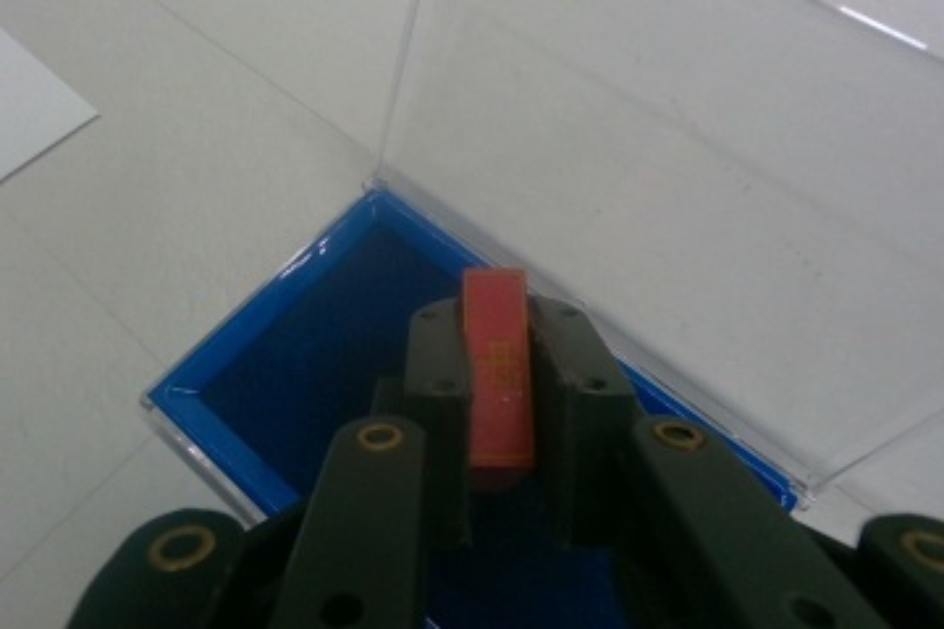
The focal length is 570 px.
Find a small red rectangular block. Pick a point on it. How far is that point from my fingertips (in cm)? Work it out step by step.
Where the fingertips would meet: at (487, 347), depth ≈ 11.2 cm
Small red rectangular block: at (494, 286), depth ≈ 10.3 cm
Ahead = object depth - fingertip depth = 10.3 - 11.2 = -0.9 cm
Right of the fingertips ≈ 0.1 cm
Down from the fingertips ≈ -1.1 cm
Total distance = √(ahead² + right² + down²) = √((-0.9)² + 0.1² + (-1.1)²) = 1.4 cm
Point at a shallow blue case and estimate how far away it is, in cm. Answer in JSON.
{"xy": [271, 383], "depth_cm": 14.0}
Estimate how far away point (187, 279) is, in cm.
17.0
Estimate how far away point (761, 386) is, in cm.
15.7
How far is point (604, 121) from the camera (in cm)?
19.4
